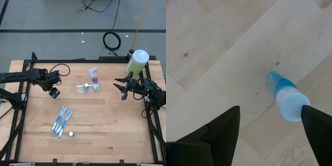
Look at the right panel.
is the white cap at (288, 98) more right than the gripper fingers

Yes.

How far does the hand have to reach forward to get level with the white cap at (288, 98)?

1.5 cm.

